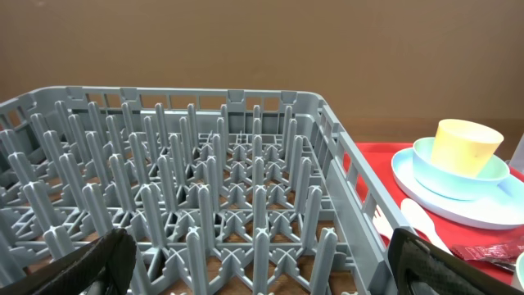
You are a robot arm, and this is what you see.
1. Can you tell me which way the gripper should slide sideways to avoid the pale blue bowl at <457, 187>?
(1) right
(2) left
(2) left
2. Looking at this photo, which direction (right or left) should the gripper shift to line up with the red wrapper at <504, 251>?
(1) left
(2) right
(2) right
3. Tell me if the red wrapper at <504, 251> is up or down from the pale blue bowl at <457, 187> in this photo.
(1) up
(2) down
(2) down
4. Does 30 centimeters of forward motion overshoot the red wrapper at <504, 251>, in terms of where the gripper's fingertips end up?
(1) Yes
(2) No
(1) Yes
